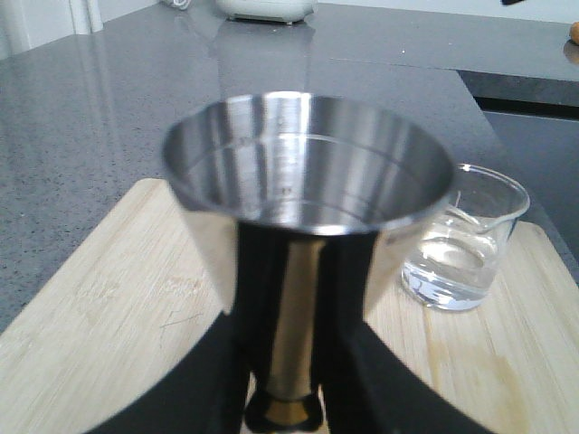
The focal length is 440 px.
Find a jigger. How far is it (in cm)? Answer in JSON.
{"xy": [308, 193], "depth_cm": 9.5}
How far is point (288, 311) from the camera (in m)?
0.067
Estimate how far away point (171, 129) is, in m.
0.074
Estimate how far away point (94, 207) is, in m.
0.318
